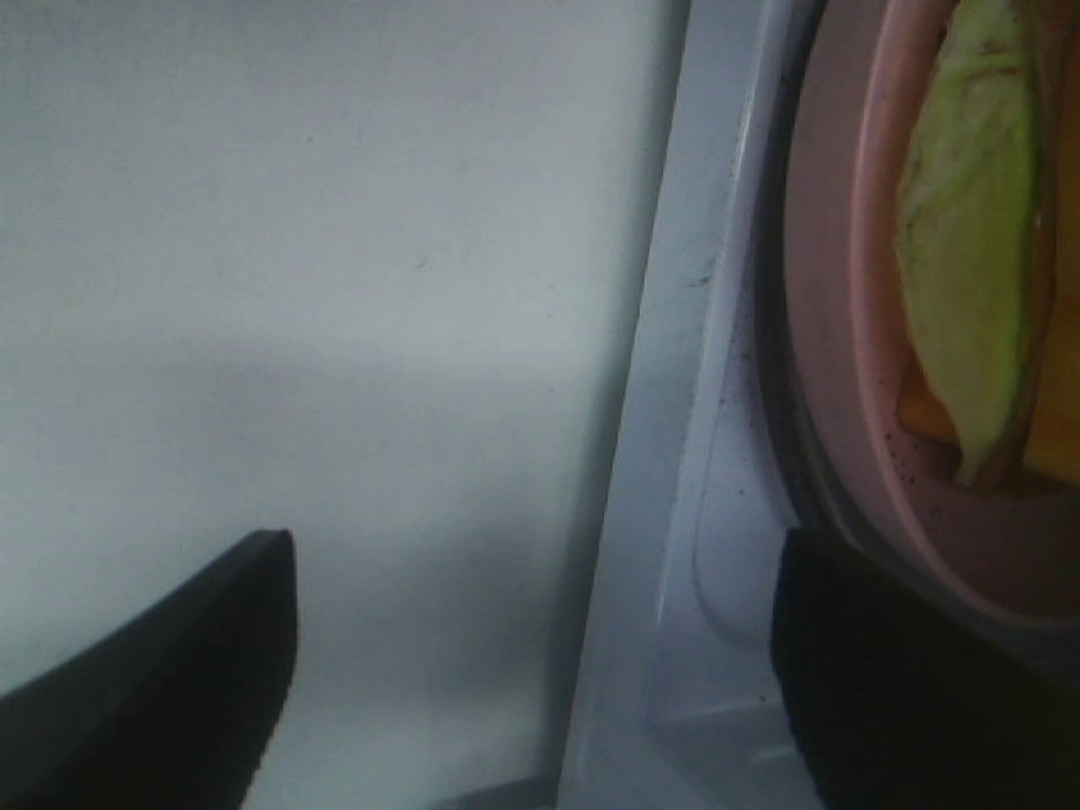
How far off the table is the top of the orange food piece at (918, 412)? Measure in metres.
0.073 m.
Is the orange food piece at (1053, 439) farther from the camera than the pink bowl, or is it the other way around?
The orange food piece.
